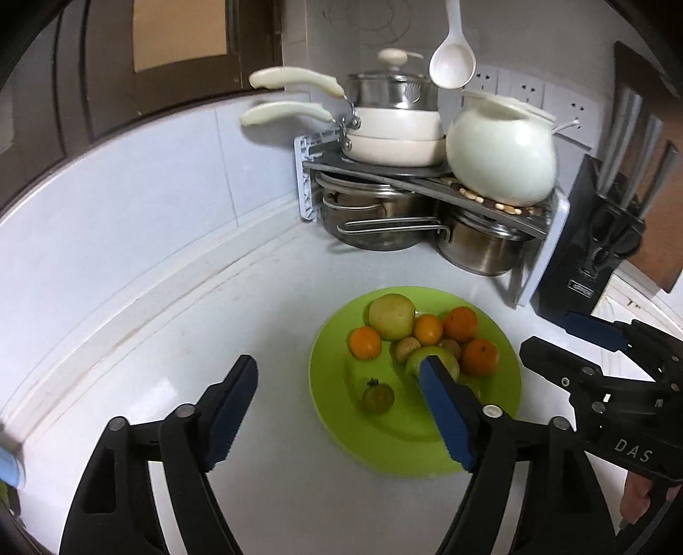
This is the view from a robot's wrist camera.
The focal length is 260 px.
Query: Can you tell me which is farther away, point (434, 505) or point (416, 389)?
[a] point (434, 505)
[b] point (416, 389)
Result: b
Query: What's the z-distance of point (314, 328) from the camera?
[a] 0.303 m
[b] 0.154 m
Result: a
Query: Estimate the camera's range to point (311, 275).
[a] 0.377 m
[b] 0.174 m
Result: a
